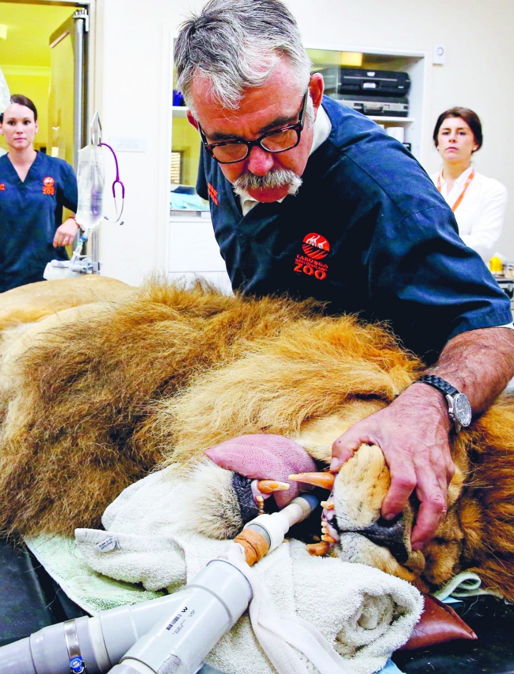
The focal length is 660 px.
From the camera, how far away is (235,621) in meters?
0.73

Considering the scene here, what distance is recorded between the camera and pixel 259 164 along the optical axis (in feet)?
4.35

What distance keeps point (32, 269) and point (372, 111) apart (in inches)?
131

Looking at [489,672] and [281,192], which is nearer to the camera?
[489,672]

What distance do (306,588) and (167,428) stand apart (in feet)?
1.45

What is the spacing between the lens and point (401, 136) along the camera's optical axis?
18.8 feet

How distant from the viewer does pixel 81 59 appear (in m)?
5.10

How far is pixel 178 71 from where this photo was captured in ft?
4.64

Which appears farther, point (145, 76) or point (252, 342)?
point (145, 76)

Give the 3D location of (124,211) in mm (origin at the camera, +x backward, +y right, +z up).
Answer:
(-5184, -1040, 987)

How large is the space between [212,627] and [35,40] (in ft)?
24.0

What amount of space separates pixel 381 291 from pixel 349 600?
28.7 inches

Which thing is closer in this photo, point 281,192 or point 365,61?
point 281,192

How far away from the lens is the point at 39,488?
1128 mm

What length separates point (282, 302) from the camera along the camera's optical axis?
1396mm

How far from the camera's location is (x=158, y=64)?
5.13 m

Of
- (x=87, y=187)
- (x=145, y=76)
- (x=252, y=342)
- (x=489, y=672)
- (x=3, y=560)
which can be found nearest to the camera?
(x=489, y=672)

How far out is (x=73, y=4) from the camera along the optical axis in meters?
5.06

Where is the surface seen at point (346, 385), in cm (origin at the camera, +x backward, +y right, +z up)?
(-109, 15, -8)

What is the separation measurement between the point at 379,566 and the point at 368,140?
0.99 metres

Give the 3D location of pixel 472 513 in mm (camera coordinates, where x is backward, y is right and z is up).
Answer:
(-983, 321, -263)

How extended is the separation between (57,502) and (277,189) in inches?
30.0

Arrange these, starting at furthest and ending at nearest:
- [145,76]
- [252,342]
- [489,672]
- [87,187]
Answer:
[145,76] → [87,187] → [252,342] → [489,672]
